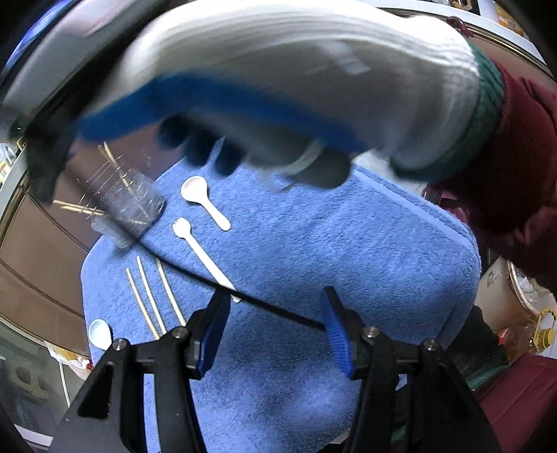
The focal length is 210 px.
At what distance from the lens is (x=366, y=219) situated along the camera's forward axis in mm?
255

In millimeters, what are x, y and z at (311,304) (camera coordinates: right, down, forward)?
(37, 73, 216)

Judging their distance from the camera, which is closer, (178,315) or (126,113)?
(126,113)

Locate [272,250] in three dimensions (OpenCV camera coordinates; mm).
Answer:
(-4, 19, 268)

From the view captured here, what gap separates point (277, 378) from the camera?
0.179 m

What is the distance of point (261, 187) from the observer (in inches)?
13.38

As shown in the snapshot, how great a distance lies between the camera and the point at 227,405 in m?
0.169

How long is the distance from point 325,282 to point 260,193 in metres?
0.178

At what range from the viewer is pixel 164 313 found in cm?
25.5

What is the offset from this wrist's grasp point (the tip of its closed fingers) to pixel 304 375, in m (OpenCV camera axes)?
(0.028, 0.102, 0.044)

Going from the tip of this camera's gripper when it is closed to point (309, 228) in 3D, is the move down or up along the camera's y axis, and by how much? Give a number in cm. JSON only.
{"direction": "up", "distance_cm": 4.2}

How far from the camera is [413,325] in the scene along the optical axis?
169 mm

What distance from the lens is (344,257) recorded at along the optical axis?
0.772 ft

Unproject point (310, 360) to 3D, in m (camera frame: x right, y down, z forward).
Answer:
(0.034, 0.123, 0.182)

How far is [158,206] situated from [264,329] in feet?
1.019

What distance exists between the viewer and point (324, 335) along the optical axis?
193 millimetres

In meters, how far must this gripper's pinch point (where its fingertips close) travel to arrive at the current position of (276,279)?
0.114

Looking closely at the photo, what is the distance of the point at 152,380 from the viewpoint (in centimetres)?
19.9

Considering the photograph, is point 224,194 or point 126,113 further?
point 224,194

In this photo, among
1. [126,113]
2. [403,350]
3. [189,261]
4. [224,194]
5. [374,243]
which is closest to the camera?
[126,113]

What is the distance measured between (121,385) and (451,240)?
0.316 metres

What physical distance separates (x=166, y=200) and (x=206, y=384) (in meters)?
0.360

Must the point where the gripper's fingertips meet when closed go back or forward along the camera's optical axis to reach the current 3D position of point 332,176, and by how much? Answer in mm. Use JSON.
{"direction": "back", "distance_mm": 39}

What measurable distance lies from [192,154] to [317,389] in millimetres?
215

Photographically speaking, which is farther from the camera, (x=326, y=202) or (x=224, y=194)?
(x=224, y=194)

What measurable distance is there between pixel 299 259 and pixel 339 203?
9.8 cm

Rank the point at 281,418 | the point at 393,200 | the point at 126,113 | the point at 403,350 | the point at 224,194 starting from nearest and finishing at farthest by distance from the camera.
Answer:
the point at 126,113 < the point at 403,350 < the point at 281,418 < the point at 393,200 < the point at 224,194
